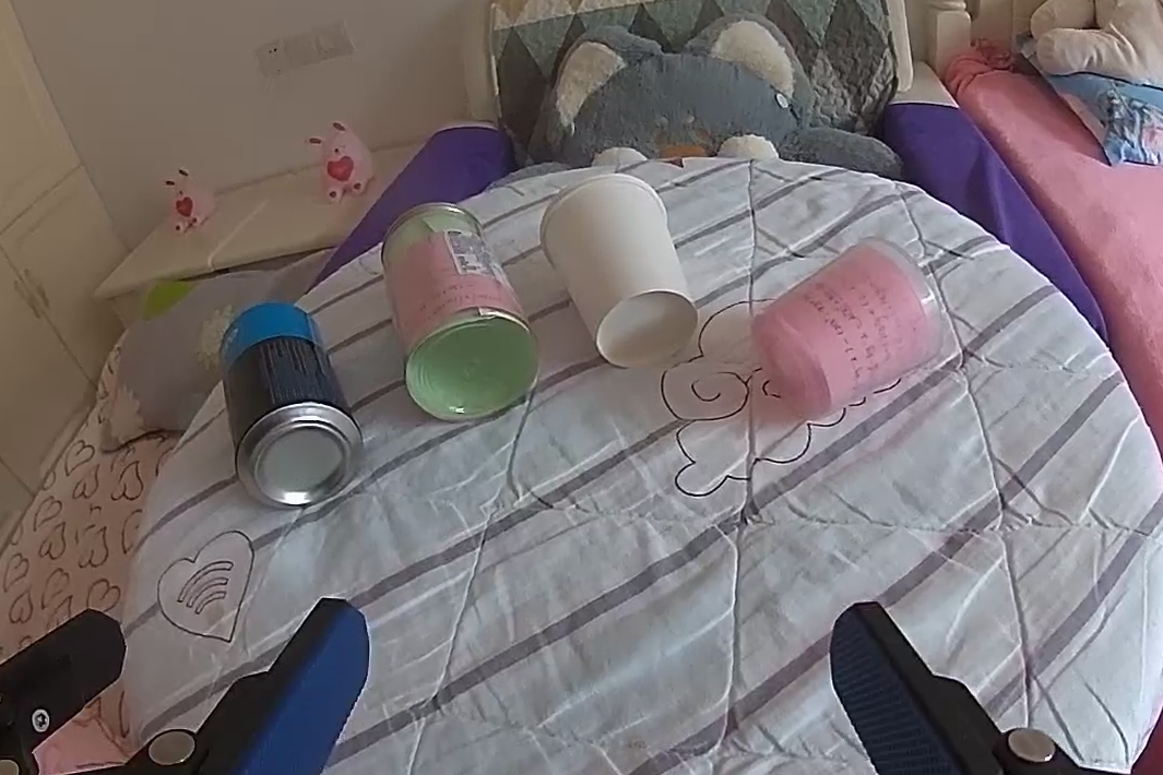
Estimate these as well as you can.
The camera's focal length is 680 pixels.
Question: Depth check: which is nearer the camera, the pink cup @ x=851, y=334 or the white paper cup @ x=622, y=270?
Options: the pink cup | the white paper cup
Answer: the pink cup

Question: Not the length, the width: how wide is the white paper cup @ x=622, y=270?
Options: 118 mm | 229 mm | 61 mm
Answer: 61 mm

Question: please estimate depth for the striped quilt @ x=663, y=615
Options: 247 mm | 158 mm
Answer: 247 mm

